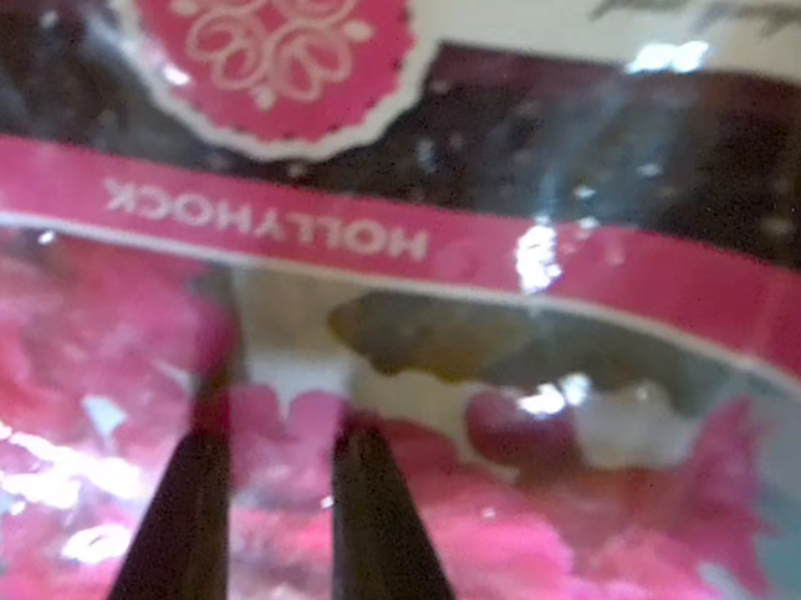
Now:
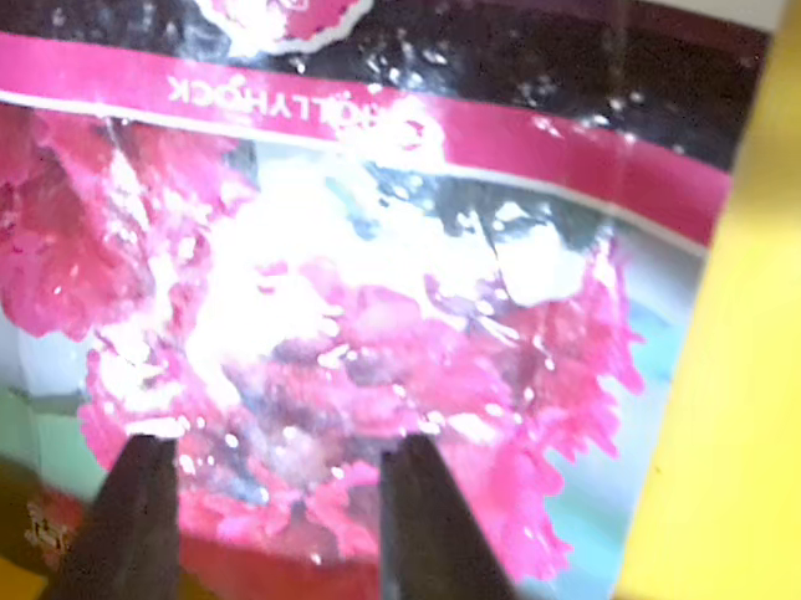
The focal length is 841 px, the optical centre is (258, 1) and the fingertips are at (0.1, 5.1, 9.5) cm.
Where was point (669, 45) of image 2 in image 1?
out of view
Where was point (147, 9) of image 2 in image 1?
[70, 89]
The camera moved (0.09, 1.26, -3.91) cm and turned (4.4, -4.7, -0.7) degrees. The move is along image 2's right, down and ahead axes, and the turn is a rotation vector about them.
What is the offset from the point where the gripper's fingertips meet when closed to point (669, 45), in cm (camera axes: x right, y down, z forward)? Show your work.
In image 1: out of view, so can't triangulate
Depth by eye ≈ 9.6 cm
Right of the camera = (x - centre x) * depth / focal length = (669 - 258) * 9.6 / 841 = 4.7 cm
Down from the camera = (y - centre y) * depth / focal length = (45 - 1) * 9.6 / 841 = 0.5 cm
From the fingertips = (right, down, depth) - fingertips = (4.7, 0.5, 9.6) - (0.1, 5.1, 9.5) = (4.6, -4.6, 0.1) cm
If I closed now, would that point be between the fingertips? no
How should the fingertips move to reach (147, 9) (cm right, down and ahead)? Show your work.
In image 1: (70, 89)
Lens distortion: small
Without the rotation = (70, 89) rotated by (-4.4, 4.7, 0.7) degrees = (138, 151)
Disparity in y = 151 - 9 = 142 px
Pixels from centre = 151 - 1 = 150 px
Depth = (focal length * move down - pixels from centre * move ahead) / disparity = (841 * 1.26 - 150 * (-3.91)) / 142 = (1059.66 - (-586.5)) / 142 = 1646.16 / 142 = 11.6 cm
Right of the camera = (x - centre x) * depth / focal length = (147 - 258) * 11.6 / 841 = -1.5 cm
Down from the camera = (y - centre y) * depth / focal length = (9 - 1) * 11.6 / 841 = 0.1 cm
From the fingertips = (right, down, depth) - fingertips = (-1.5, 0.1, 11.6) - (0.1, 5.1, 9.5) = (-1.6, -5.0, 2.1) cm
If I closed now, would that point be between the fingertips? no
